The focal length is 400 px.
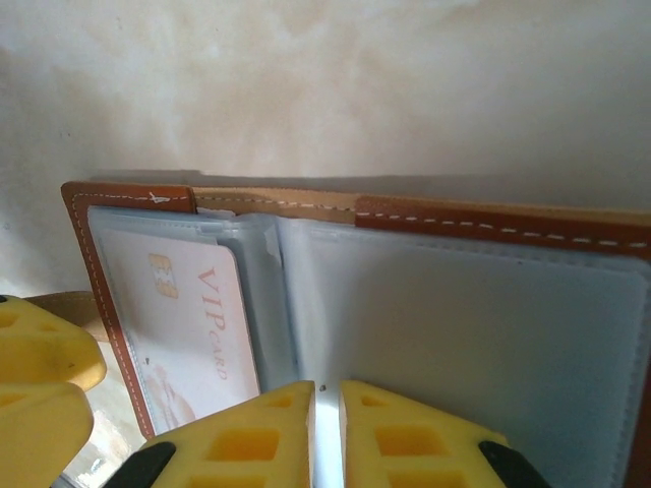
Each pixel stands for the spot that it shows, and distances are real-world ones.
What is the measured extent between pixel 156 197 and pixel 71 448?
63 mm

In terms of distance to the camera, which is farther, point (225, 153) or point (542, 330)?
point (225, 153)

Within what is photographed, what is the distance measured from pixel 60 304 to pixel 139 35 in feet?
0.346

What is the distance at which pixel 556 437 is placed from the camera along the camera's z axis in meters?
0.069

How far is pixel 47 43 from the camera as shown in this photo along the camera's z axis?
4.33 inches

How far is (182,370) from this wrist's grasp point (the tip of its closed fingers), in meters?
0.045

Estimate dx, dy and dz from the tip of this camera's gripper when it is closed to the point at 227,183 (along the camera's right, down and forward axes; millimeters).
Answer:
(-24, -51, 1)

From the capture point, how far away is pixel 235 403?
0.103m

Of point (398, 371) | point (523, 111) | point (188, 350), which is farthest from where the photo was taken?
point (188, 350)

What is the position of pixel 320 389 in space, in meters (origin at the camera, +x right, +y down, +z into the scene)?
(-0.001, 0.034, 0.096)

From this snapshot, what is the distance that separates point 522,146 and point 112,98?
100 mm

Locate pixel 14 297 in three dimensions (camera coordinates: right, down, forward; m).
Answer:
(-0.098, 0.015, 0.124)

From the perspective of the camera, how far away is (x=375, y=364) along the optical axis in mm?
84

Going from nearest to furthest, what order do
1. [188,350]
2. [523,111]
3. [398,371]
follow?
1. [523,111]
2. [398,371]
3. [188,350]

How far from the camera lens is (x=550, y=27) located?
5.4 centimetres

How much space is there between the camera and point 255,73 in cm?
8.0

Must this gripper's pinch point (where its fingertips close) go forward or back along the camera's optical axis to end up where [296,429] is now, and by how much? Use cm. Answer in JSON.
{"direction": "back", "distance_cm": 2.5}

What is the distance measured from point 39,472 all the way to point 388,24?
0.115 metres

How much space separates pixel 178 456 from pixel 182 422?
0.233ft

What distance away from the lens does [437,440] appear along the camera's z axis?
0.067 metres

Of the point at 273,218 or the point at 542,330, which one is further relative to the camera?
the point at 273,218

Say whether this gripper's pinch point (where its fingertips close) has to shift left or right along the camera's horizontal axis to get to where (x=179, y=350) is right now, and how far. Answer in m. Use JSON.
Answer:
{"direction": "left", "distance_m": 0.041}

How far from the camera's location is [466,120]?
0.063 m

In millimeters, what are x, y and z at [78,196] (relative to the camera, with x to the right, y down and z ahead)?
(-73, -15, 117)

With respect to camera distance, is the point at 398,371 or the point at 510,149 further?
the point at 398,371

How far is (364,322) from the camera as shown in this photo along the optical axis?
8.2 centimetres
